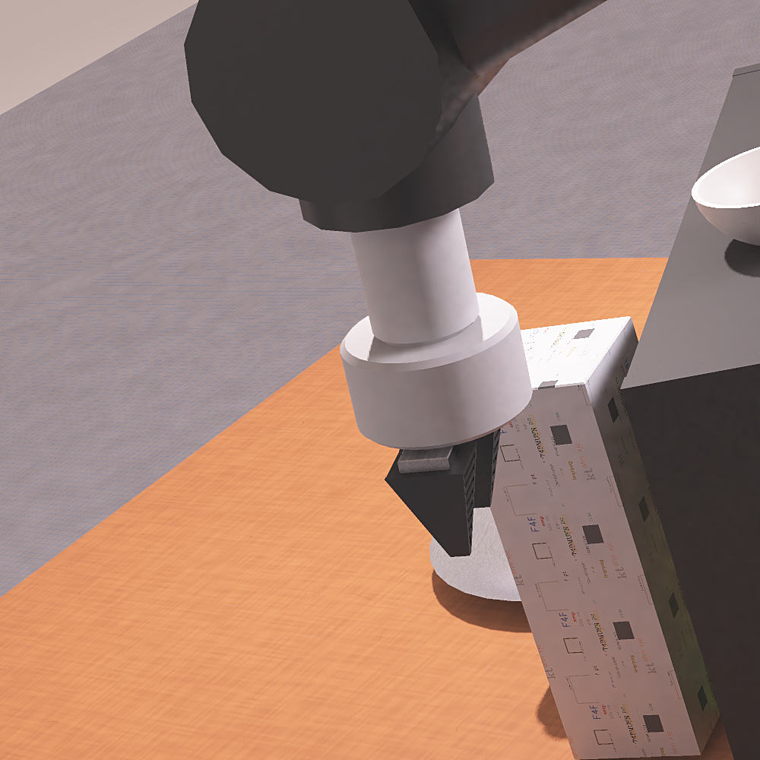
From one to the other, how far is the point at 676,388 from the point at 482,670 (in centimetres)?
31.8

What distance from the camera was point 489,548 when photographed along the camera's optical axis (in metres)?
1.477

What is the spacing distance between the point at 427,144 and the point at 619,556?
0.321 meters

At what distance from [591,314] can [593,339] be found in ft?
2.001

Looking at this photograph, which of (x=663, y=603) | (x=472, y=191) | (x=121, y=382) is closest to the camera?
(x=472, y=191)

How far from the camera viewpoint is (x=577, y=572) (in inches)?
46.80

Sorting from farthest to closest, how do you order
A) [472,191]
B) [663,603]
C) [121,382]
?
[121,382], [663,603], [472,191]

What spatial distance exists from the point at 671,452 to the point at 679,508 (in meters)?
0.029

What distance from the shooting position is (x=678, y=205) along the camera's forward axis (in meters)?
4.153

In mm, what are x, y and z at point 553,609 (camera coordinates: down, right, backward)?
(112, 84, -1205)

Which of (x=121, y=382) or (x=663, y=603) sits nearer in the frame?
(x=663, y=603)

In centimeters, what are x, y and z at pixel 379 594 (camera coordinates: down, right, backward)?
(12.9, 0.0, -148.7)

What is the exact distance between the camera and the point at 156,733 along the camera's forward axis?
55.75 inches

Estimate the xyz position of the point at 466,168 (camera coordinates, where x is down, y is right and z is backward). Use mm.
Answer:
(-82, 34, -966)

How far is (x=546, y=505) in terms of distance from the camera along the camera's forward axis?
3.863 feet

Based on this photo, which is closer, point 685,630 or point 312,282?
point 685,630

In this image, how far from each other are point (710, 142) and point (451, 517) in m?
0.430

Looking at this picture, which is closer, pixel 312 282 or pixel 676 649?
pixel 676 649

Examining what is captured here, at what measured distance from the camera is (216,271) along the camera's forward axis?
461.2 cm

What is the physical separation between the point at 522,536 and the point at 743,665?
0.122 m

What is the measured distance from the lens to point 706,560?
113.2 centimetres

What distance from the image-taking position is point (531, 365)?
117.5 cm

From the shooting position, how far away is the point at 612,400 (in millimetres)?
1163
